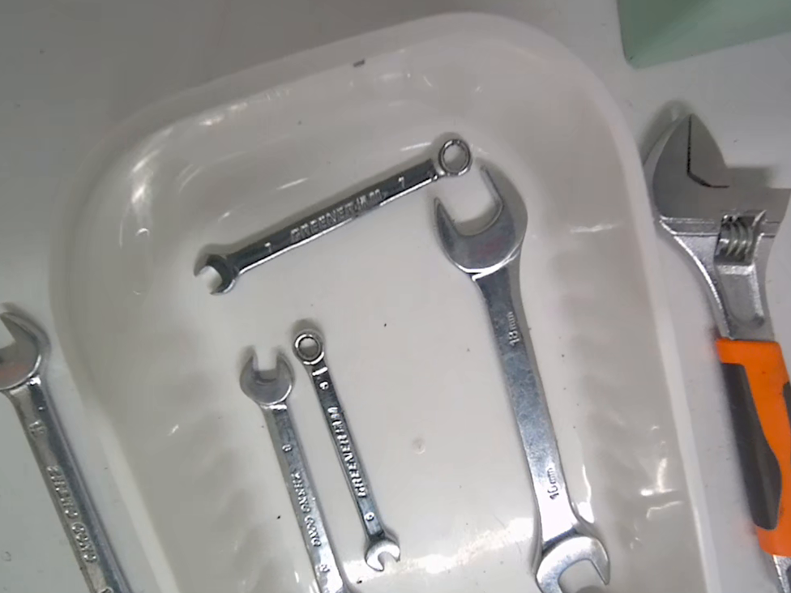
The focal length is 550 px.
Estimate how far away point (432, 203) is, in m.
0.212
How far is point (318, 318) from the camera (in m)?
0.217
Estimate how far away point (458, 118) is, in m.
0.206
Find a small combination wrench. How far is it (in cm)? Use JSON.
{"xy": [382, 545], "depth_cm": 23.3}
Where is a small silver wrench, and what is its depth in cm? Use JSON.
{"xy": [9, 366], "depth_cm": 21.2}
